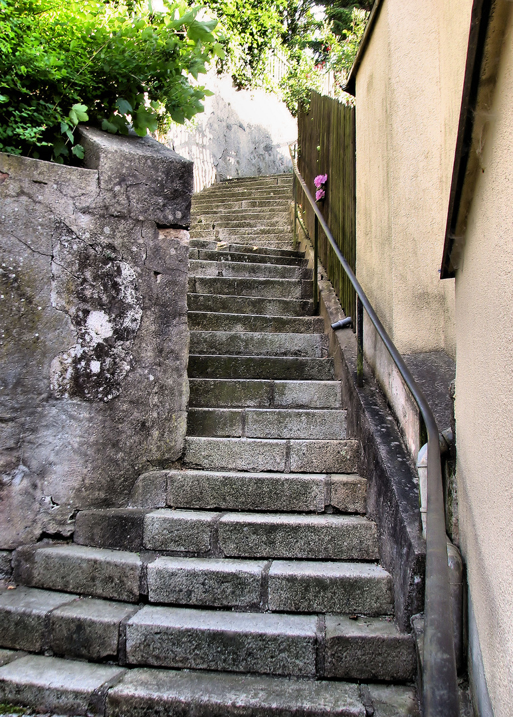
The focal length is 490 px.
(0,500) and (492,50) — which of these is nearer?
(492,50)

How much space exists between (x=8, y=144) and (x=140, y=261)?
823 mm

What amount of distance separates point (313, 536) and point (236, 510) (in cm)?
44

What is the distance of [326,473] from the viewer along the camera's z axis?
8.93ft

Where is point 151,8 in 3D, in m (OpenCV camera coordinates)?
(-0.53, -1.78, 2.50)

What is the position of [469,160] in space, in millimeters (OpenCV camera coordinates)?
(602, -559, 1386)

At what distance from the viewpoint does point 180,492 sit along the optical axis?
8.50ft

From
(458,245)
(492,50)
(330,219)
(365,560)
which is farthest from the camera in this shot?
(330,219)

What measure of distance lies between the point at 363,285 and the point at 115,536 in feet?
6.83

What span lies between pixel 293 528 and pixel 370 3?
457 inches

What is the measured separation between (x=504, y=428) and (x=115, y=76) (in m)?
2.53

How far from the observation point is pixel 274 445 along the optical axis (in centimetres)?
276

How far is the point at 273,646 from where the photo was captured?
73.7 inches

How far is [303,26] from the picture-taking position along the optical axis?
35.1ft

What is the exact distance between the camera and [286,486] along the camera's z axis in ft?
8.22

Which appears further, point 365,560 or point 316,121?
point 316,121

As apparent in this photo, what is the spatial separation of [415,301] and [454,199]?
103 cm

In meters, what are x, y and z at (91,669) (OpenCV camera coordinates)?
(-0.65, 1.23, 1.94)

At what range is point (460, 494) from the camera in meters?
1.79

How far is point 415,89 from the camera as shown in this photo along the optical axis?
2.53 m

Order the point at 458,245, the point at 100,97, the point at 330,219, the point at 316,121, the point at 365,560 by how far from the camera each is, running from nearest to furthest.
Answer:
1. the point at 458,245
2. the point at 365,560
3. the point at 100,97
4. the point at 330,219
5. the point at 316,121

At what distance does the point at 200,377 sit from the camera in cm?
345
